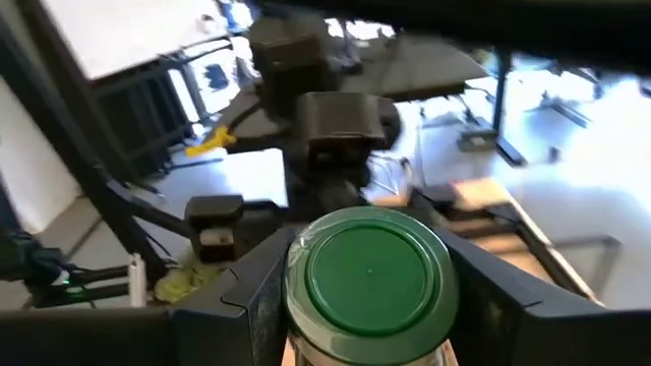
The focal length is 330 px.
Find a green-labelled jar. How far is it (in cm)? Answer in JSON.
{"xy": [371, 291], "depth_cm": 7.5}
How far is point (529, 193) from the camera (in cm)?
192.8
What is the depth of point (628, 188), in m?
1.828
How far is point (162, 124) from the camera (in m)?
2.803
